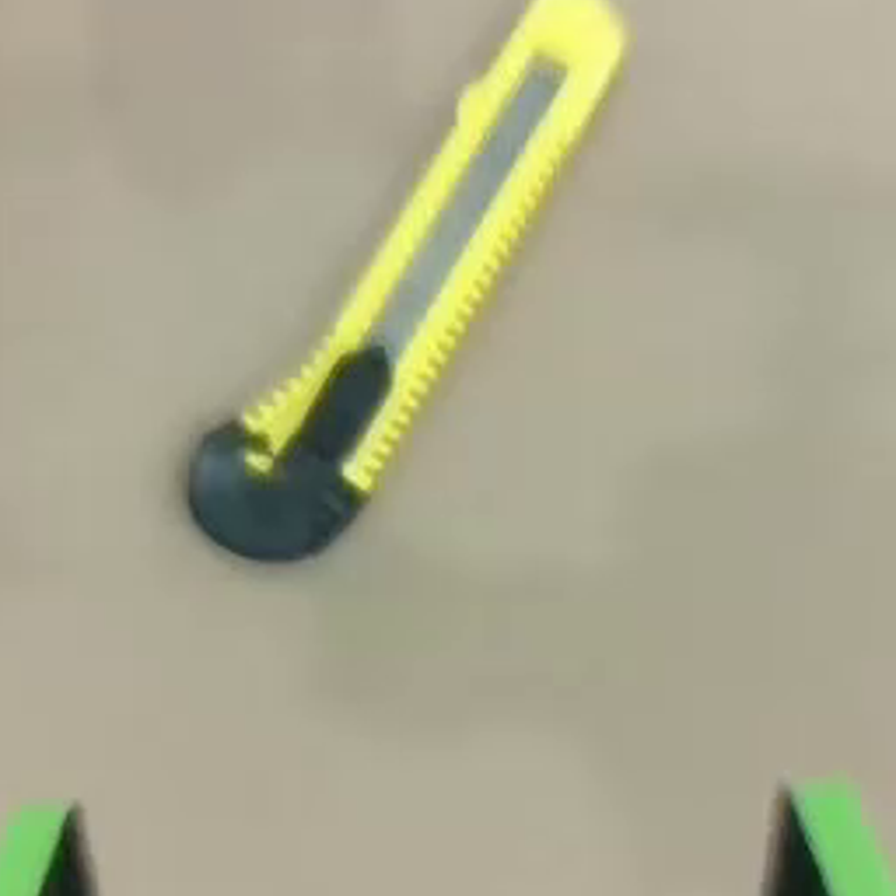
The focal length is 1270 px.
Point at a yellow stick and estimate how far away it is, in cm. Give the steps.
Position in the image: (414, 278)
Endpoints: (225, 548), (622, 19)
Apparent span = √((622 − 225)² + (548 − 19)²) = 661 px
True span ≈ 14.7 cm
Distance from the camera = focal length × true span ÷ apparent span = 1270 × 14.7 ÷ 661 = 28.2 cm
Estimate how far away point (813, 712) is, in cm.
29.2
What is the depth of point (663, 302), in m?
0.282
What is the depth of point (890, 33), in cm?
27.5
